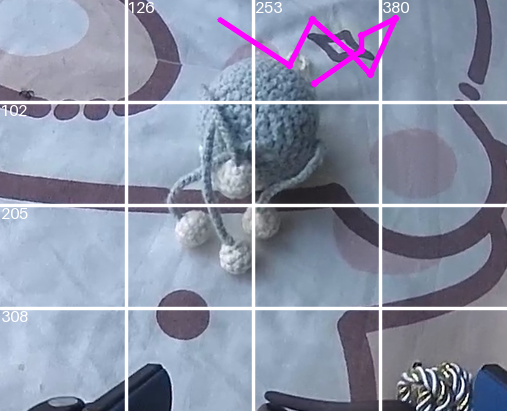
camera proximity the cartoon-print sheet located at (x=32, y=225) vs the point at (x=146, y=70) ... The cartoon-print sheet located at (x=32, y=225)
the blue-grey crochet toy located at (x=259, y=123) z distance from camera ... 0.207 m
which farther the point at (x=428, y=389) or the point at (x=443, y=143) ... The point at (x=443, y=143)
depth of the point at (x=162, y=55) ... 0.267 m
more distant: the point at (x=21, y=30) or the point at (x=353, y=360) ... The point at (x=21, y=30)
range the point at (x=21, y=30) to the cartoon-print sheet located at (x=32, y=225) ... 0.111 m
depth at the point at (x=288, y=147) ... 0.211 m
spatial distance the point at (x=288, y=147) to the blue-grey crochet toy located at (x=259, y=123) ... 0.015 m
